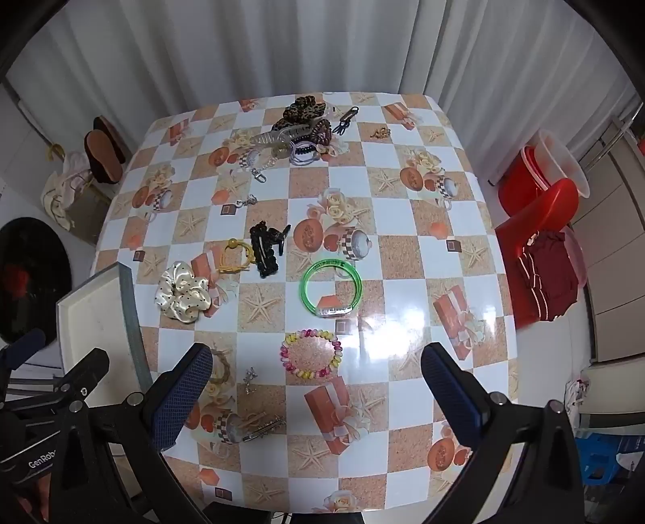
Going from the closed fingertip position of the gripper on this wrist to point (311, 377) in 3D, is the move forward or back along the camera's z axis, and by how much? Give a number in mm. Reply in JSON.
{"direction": "forward", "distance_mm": 155}

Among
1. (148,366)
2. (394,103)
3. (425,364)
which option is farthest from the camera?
(394,103)

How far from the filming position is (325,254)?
13.32 inches

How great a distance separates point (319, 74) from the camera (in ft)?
1.80

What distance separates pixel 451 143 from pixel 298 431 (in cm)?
56.8

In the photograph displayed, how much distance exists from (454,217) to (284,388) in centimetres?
35.9

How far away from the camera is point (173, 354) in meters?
0.30

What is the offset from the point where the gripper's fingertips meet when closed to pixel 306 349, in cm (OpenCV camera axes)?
(-1.4, 5.5, 17.0)

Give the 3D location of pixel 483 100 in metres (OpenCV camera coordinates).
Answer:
(0.582, -0.606, 0.550)

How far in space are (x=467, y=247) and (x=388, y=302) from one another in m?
0.16

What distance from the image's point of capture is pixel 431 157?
0.39 meters

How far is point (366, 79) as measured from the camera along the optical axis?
57.0 centimetres

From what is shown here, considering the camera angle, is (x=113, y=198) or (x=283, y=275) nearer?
(x=283, y=275)

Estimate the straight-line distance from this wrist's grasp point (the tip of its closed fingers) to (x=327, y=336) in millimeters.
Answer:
177

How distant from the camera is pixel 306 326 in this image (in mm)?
308

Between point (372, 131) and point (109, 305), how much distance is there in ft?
1.90

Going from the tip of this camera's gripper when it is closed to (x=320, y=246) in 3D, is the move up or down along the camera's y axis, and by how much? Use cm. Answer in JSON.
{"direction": "up", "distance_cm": 7.6}

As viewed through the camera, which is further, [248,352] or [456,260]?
[456,260]

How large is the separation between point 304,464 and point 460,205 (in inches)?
17.93

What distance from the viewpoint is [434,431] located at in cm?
25.6

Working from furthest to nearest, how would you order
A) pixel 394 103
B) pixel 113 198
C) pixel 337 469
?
pixel 394 103 → pixel 113 198 → pixel 337 469

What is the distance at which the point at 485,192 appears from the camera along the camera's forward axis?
104.6 cm

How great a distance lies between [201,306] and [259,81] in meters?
0.68

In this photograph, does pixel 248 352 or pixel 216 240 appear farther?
pixel 216 240

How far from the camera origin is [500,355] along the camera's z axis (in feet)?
0.90

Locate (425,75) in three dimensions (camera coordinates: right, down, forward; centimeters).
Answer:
(33.1, -60.8, 51.6)

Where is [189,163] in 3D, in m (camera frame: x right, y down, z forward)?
(-0.250, -0.220, 0.406)
